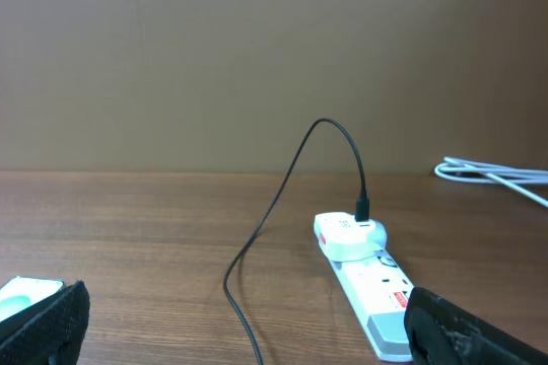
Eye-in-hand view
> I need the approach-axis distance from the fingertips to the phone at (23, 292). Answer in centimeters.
It's 19.6cm.
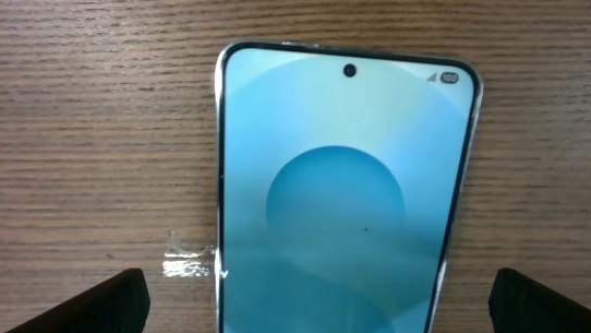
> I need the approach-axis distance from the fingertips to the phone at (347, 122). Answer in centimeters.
It's 2.6cm.
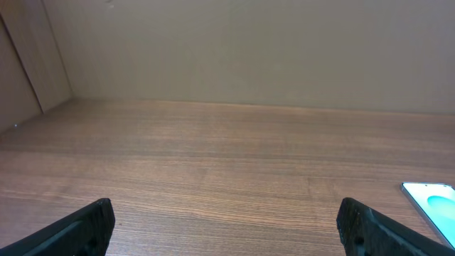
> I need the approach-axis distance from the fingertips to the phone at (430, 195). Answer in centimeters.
It's 18.1cm.
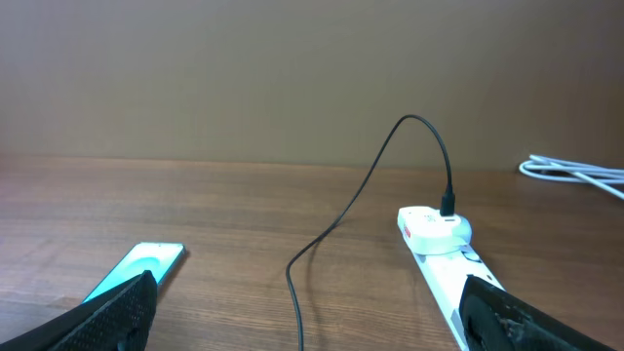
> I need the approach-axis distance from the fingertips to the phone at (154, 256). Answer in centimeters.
It's 23.4cm.
